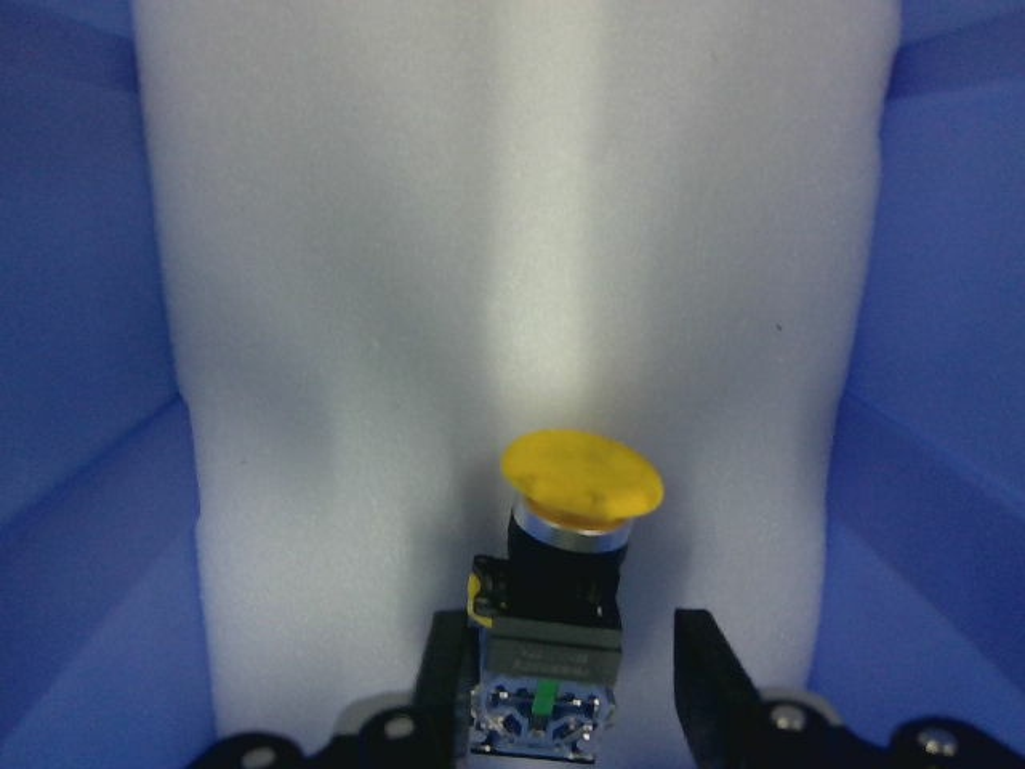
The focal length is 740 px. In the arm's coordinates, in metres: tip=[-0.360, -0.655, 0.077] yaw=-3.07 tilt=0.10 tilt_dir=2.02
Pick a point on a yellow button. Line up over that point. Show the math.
Yellow button: at (585, 481)
Going straight down, the gripper lands at: (563, 615)
Offset right in the picture ≈ 0.006 m
Offset up in the picture ≈ 0.031 m
Picture right, in the arm's axes = (cos(yaw), sin(yaw)) = (cos(-3.07), sin(-3.07)) = (-0.997, -0.072)
Picture up, in the arm's axes = (-sin(yaw), cos(yaw)) = (0.072, -0.997)
Move = offset right × picture right + offset up × picture up = 0.006 × (-0.997, -0.072) + 0.031 × (0.072, -0.997) = (-0.004, -0.031) m
New position = tip + move = (-0.360, -0.655) + (-0.004, -0.031) = (-0.364, -0.686) m
Length of the move = √((-0.004)² + (-0.031)²) = 0.031 m
Already lined up (within 0.02 m)? 0.031 ≥ 0.02, so no
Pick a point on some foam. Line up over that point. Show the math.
Foam: at (460, 228)
Going straight down, the gripper lands at: (563, 615)
Offset right in the picture ≈ -0.022 m
Offset up in the picture ≈ 0.090 m
Picture right, in the arm's axes = (cos(yaw), sin(yaw)) = (cos(-3.07), sin(-3.07)) = (-0.997, -0.072)
Picture up, in the arm's axes = (-sin(yaw), cos(yaw)) = (0.072, -0.997)
Move = offset right × picture right + offset up × picture up = -0.022 × (-0.997, -0.072) + 0.090 × (0.072, -0.997) = (0.028, -0.088) m
New position = tip + move = (-0.360, -0.655) + (0.028, -0.088) = (-0.332, -0.743) m
Length of the move = √(0.028² + (-0.088)²) = 0.092 m
Already lined up (within 0.02 m)? 0.092 ≥ 0.02, so no
